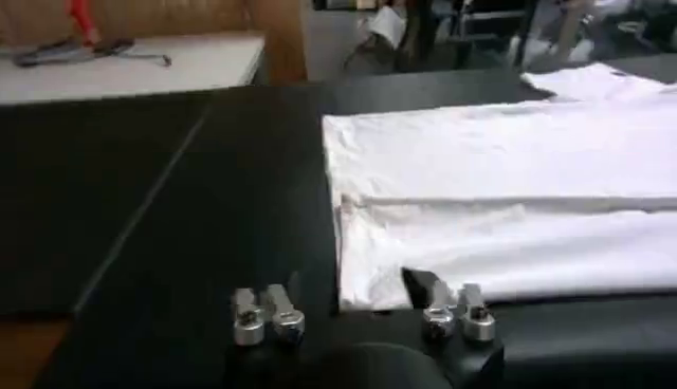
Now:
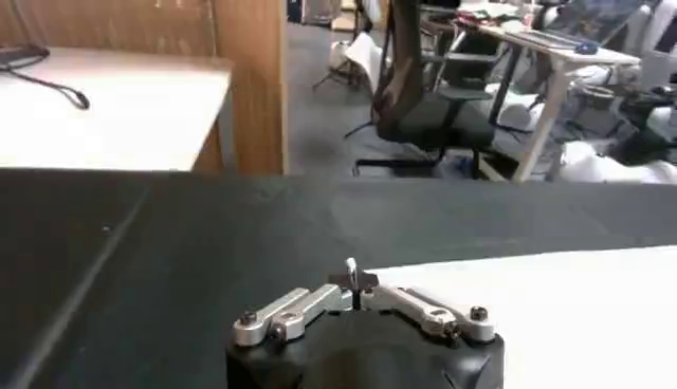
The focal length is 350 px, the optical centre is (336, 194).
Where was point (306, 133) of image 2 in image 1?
hidden
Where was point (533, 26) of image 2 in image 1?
out of view
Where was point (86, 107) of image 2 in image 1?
[168, 65]
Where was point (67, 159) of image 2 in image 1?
[165, 91]
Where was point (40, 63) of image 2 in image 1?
[131, 48]
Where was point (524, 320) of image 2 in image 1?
[447, 124]
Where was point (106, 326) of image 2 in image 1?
[210, 141]
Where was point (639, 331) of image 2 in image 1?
[520, 123]
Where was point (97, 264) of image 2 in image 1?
[199, 123]
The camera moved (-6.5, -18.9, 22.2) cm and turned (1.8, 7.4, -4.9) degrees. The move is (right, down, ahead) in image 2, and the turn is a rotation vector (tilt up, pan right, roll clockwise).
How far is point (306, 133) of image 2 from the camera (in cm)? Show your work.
In image 1: hidden, so can't triangulate
Depth ~ 261.0 cm
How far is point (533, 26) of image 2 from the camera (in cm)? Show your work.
In image 1: out of view, so can't triangulate
Depth ~ 187.7 cm
